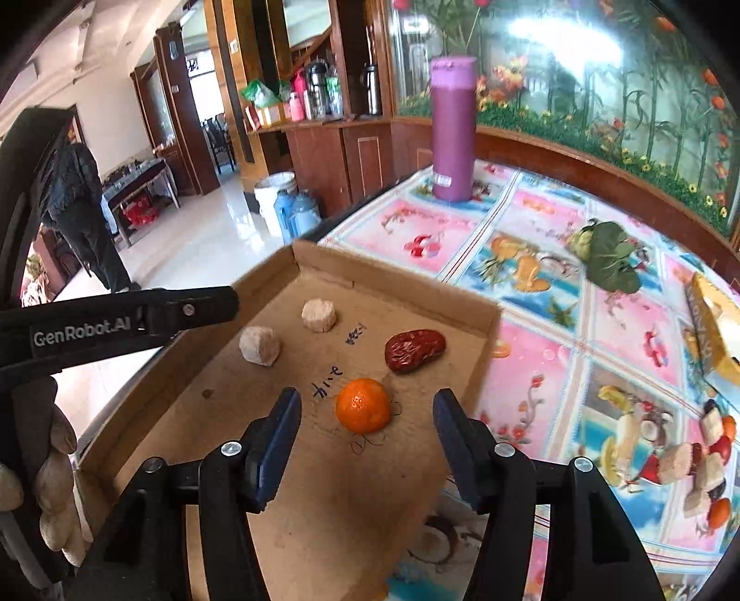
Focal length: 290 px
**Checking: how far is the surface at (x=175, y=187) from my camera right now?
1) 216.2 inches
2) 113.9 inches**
2) 113.9 inches

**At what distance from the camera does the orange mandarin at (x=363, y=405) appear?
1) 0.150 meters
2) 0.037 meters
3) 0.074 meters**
1) 0.150 meters

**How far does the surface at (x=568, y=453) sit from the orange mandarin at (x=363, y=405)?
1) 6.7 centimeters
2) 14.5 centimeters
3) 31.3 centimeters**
2) 14.5 centimeters

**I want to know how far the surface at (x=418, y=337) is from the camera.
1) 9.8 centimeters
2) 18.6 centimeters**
2) 18.6 centimeters

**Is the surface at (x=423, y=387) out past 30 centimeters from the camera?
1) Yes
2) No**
2) No

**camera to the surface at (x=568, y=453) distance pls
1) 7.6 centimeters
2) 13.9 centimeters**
2) 13.9 centimeters

